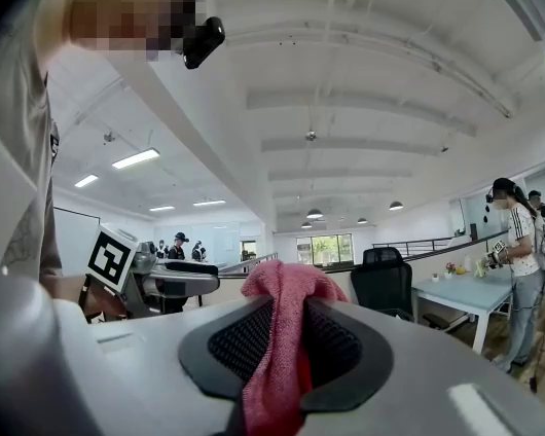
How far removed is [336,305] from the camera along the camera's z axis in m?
0.08

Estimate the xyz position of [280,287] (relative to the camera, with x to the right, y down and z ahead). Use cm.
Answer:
(0.5, 4.8, 10.2)

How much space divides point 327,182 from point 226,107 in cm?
432.0

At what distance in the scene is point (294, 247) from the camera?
6949mm

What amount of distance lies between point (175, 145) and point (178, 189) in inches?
94.32

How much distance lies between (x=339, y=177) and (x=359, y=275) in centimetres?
440.8

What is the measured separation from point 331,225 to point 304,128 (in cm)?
481.7

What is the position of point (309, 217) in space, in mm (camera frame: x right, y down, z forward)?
(1142, -21, 4773)

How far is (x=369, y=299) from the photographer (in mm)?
971

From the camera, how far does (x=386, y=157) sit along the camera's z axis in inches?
149.42

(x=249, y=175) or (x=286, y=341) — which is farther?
(x=249, y=175)

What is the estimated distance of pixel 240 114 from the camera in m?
2.24

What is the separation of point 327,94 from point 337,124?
88.7 cm

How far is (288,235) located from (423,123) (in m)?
6.31

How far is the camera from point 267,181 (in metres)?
4.95

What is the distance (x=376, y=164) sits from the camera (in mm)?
4179

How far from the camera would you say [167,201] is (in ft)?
18.36

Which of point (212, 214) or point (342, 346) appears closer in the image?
point (342, 346)

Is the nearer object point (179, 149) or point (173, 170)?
point (179, 149)

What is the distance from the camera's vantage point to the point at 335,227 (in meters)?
6.70

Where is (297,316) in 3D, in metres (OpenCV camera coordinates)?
(0.016, 0.067, 0.093)

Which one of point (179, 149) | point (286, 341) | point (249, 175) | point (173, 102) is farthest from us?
point (179, 149)

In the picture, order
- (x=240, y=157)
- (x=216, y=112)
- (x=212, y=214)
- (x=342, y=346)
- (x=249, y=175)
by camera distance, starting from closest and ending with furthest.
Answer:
1. (x=342, y=346)
2. (x=216, y=112)
3. (x=240, y=157)
4. (x=249, y=175)
5. (x=212, y=214)
